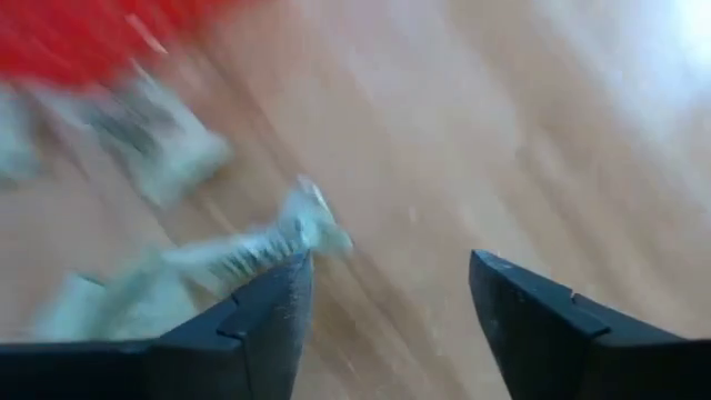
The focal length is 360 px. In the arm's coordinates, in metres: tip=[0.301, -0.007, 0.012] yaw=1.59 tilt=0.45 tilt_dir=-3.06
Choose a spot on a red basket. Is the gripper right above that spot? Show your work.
Red basket: at (106, 35)
Going straight down, the gripper lands at: (391, 257)
Gap right in the image ≈ -0.108 m
Gap up in the image ≈ 0.083 m
Image right, in the arm's axes = (cos(yaw), sin(yaw)) = (cos(1.59), sin(1.59)) = (-0.019, 1.000)
Image up, in the arm's axes = (-sin(yaw), cos(yaw)) = (-1.000, -0.019)
Move = gap right × image right + gap up × image up = -0.108 × (-0.019, 1.000) + 0.083 × (-1.000, -0.019) = (-0.081, -0.110) m
New position = tip + move = (0.301, -0.007) + (-0.081, -0.110) = (0.220, -0.117) m
Length of the move = √((-0.081)² + (-0.110)²) = 0.137 m
Lined up (within 0.02 m)? 0.137 ≥ 0.02, so no
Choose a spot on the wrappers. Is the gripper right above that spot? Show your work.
Wrappers: at (168, 157)
Going straight down, the gripper lands at: (391, 257)
Gap right in the image ≈ -0.082 m
Gap up in the image ≈ 0.037 m
Image right, in the arm's axes = (cos(yaw), sin(yaw)) = (cos(1.59), sin(1.59)) = (-0.019, 1.000)
Image up, in the arm's axes = (-sin(yaw), cos(yaw)) = (-1.000, -0.019)
Move = gap right × image right + gap up × image up = -0.082 × (-0.019, 1.000) + 0.037 × (-1.000, -0.019) = (-0.035, -0.083) m
New position = tip + move = (0.301, -0.007) + (-0.035, -0.083) = (0.266, -0.090) m
Length of the move = √((-0.035)² + (-0.083)²) = 0.090 m
Lined up (within 0.02 m)? 0.090 ≥ 0.02, so no
